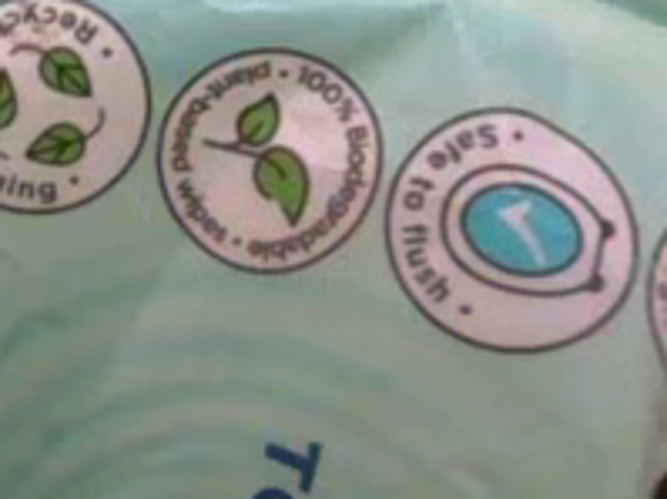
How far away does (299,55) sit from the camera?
0.072 metres

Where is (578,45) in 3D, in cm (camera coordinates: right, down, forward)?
(1.6, -1.4, 7.8)

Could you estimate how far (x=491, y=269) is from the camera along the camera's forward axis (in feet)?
0.240

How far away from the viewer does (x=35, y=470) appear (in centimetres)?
7.0

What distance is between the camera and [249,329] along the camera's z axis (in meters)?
0.071

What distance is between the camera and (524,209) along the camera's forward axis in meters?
0.074

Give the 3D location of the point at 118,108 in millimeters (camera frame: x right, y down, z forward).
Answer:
(-14, -9, 71)

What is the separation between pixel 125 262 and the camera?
0.233 feet

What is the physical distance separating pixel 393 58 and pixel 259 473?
0.028 m

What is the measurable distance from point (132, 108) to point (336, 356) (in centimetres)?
2.1

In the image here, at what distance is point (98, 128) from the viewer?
0.071 meters

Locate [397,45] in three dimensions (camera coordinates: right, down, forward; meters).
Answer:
(0.004, -0.014, 0.073)

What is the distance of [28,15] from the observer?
0.235 ft

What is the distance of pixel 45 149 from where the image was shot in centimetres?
7.1
